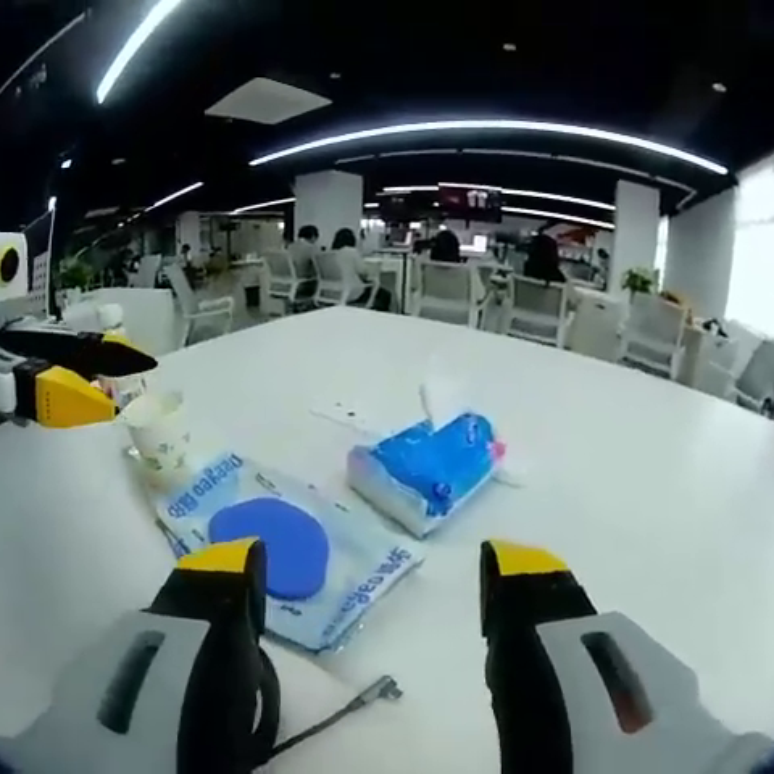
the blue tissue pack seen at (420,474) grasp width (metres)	0.09
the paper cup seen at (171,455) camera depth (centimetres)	30
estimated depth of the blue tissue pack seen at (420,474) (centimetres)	27
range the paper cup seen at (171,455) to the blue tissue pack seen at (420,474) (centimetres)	24
